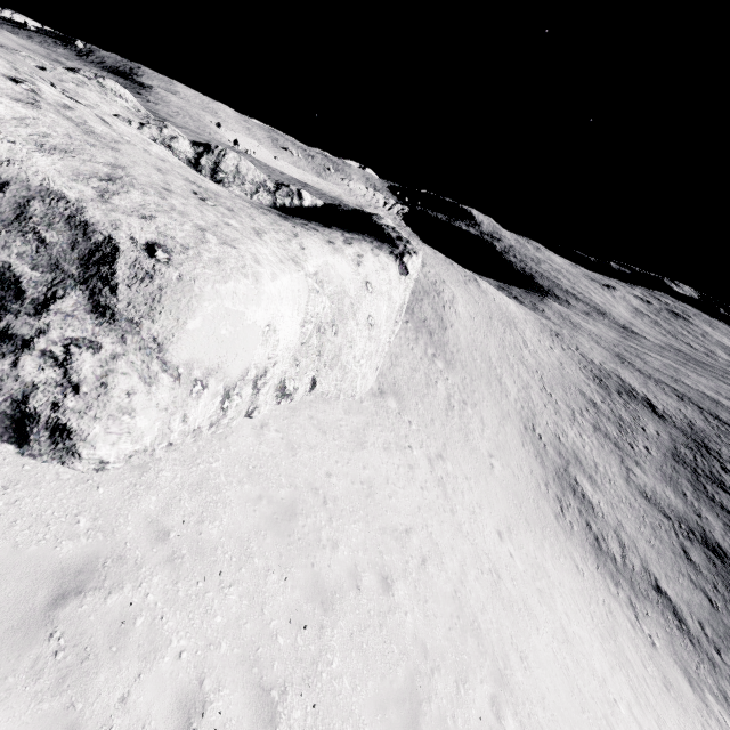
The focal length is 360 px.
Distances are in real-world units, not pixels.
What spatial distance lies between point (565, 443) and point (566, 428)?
3.25 meters

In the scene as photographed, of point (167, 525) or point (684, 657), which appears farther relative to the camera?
point (684, 657)

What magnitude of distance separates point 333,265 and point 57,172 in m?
8.81

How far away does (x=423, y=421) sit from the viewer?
2280 centimetres

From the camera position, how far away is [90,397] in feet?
18.3

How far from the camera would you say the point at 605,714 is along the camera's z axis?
525 inches

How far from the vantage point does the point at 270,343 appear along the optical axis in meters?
9.11

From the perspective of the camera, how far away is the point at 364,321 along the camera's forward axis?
621 inches

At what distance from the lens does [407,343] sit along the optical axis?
30297mm

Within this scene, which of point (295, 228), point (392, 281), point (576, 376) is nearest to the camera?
point (295, 228)

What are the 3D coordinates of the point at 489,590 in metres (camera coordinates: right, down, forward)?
(4.57, 8.25, 13.36)

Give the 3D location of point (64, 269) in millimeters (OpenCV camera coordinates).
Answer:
(-4831, -1531, 5867)

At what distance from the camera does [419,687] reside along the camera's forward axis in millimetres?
7199

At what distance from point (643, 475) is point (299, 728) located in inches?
1951

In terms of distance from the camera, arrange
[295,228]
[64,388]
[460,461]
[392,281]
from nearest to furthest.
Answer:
[64,388]
[295,228]
[392,281]
[460,461]

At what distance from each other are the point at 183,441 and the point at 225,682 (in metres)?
4.01

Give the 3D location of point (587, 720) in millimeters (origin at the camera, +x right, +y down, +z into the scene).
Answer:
(7164, 11415, 11727)

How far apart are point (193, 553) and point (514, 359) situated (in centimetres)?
4593

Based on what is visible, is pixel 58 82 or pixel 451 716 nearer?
pixel 451 716

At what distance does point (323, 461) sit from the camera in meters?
11.0

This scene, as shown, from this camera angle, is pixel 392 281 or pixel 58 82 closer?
pixel 392 281

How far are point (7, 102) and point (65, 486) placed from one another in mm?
7097

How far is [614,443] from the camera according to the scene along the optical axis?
4438 centimetres
